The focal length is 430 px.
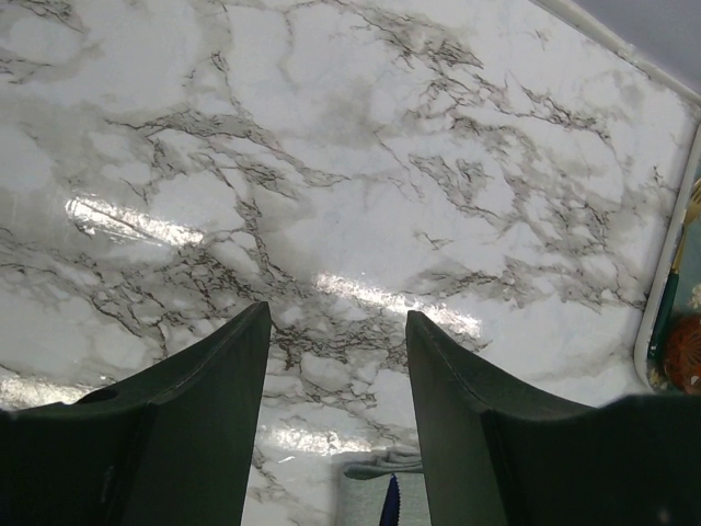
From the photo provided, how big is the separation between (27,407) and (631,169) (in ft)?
1.67

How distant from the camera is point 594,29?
1.240 feet

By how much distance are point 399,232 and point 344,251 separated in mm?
45

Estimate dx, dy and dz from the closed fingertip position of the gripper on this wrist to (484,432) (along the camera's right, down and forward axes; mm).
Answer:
(25, 4, -90)

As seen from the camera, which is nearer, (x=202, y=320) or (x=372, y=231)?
(x=202, y=320)

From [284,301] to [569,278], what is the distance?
25.1cm

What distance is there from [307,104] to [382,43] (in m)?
0.08

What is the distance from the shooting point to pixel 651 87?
400mm

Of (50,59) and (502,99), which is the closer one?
(50,59)

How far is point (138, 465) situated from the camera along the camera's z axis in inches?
2.38

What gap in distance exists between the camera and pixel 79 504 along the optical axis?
53mm

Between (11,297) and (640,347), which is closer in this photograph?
(11,297)

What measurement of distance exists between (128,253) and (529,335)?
12.41 inches

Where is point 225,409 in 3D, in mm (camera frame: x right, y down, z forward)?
(-30, 32, 98)

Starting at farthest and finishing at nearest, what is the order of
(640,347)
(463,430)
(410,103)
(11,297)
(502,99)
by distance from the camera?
(640,347)
(502,99)
(410,103)
(11,297)
(463,430)

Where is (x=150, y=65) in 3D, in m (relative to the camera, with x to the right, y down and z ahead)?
(-0.128, -0.128, 0.269)

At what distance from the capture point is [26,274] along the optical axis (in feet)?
0.83

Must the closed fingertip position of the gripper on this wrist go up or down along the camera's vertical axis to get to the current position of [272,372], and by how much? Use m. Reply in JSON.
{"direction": "down", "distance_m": 0.054}

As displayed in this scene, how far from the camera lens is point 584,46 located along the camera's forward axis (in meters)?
0.37

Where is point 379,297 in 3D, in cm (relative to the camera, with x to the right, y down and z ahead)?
(1.9, 2.2, 32.2)

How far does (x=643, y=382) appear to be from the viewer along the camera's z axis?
408 mm

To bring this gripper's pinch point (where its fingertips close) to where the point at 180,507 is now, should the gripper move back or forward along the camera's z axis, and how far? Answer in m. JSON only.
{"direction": "back", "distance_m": 0.073}

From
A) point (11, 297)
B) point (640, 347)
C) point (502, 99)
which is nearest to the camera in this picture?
point (11, 297)

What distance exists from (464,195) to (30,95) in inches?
11.69

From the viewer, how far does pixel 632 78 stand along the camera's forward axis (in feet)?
1.29

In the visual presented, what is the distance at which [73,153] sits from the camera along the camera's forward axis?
0.26 m

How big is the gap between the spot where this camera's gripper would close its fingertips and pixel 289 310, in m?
0.16
